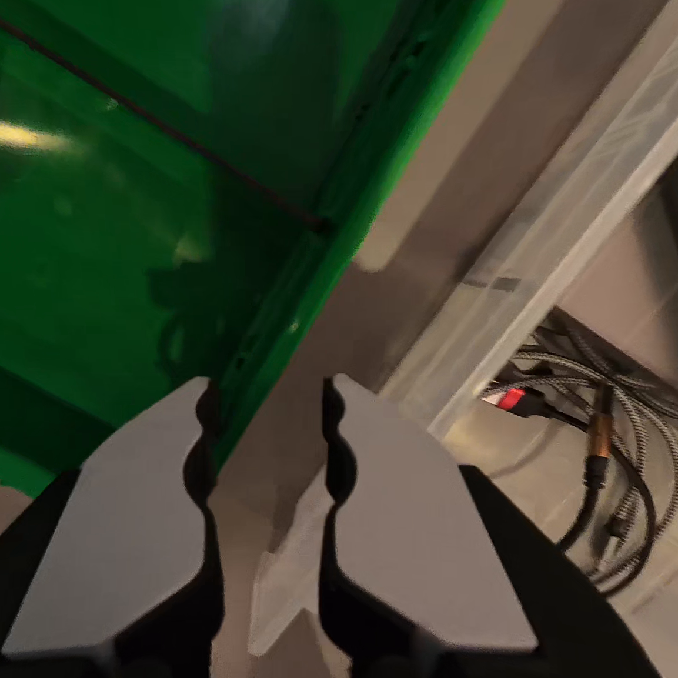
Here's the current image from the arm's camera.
Operator: Find which of the spot at pixel (408, 116) and the spot at pixel (464, 87) lies farther from the camera.
(A) the spot at pixel (464, 87)
(B) the spot at pixel (408, 116)
Robot: (A) the spot at pixel (464, 87)
Operator: Camera-to-spot at pixel (54, 7) range?
(A) 389 millimetres
(B) 186 millimetres
Robot: (B) 186 millimetres
Operator: Are the camera and the spot at pixel (648, 668) separated by more than 44 millimetres?
(A) Yes
(B) No
Robot: (A) Yes
Operator: Find the depth of the spot at pixel (496, 130).
(A) 101 millimetres
(B) 211 millimetres
Robot: (B) 211 millimetres
Operator: How far is the spot at pixel (7, 3) from where the picture was taken?
(A) 183 millimetres
(B) 57 millimetres
(C) 102 millimetres
Robot: (A) 183 millimetres
Operator: Quick one: depth of the spot at pixel (2, 218)?
(A) 124 millimetres
(B) 195 millimetres
(C) 80 millimetres
(D) 304 millimetres
Robot: (B) 195 millimetres
Operator: If you measured straight from the spot at pixel (408, 116) to the spot at pixel (464, 87) with a ruler, what would you get?
(A) 179 millimetres
(B) 109 millimetres
(C) 477 millimetres
(D) 292 millimetres
Robot: (B) 109 millimetres
